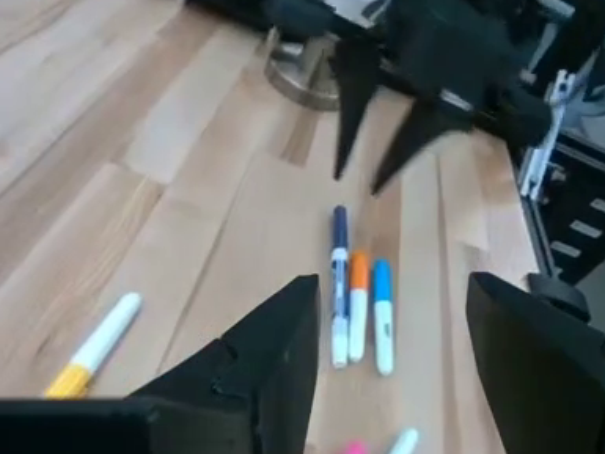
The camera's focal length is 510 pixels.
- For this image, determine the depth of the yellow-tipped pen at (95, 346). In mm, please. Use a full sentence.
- The camera is separated from the yellow-tipped pen at (95, 346) by 258 millimetres.
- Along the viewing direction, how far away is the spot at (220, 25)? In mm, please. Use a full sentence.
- The camera sees the spot at (220, 25) at a depth of 554 millimetres.
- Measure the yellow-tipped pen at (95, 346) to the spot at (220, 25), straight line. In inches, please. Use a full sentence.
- The direct distance between the yellow-tipped pen at (95, 346) and the spot at (220, 25) works out to 15.9 inches.
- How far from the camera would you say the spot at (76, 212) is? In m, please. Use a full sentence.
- The distance between the lens and the spot at (76, 212) is 0.319 metres.
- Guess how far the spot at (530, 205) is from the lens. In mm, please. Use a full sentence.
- From where the picture was taken, the spot at (530, 205) is about 526 millimetres away.
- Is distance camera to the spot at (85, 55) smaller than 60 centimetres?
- yes
